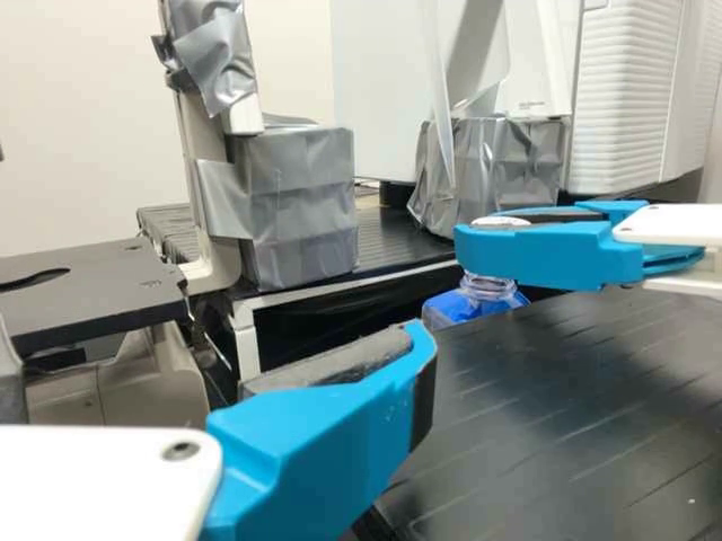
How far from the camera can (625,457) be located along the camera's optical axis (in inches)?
6.90

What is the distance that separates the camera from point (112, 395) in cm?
31.8

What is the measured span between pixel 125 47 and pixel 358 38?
509mm

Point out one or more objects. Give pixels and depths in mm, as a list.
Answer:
- small translucent blue-tinted bottle (474, 302): 347 mm

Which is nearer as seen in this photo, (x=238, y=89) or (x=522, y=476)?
(x=522, y=476)

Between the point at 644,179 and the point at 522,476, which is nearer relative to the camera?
the point at 522,476

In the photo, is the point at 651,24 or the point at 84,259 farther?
the point at 651,24

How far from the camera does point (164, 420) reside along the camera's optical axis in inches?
13.20

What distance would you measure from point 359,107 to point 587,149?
31.3cm

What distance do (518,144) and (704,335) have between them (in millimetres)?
216

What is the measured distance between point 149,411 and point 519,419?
0.246 meters

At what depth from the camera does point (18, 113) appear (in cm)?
85.9

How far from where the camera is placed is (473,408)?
0.680ft

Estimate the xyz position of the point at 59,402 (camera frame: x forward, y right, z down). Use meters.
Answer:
(0.307, -0.186, 0.082)

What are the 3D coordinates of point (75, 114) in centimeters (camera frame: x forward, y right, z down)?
(89.0, -51.1, -28.1)

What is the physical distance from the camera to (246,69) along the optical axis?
305 millimetres

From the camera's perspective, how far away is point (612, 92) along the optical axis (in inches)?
17.41

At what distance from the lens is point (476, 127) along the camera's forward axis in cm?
42.1
